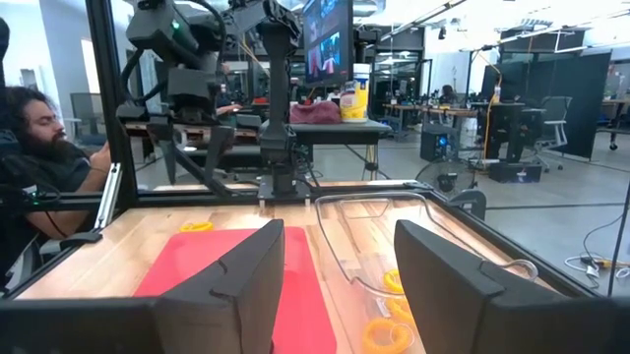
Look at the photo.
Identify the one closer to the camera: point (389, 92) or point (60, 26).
Point (60, 26)
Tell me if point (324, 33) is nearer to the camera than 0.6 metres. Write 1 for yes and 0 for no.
0
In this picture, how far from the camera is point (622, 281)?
1.90 metres
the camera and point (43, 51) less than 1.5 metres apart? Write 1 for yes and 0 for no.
0
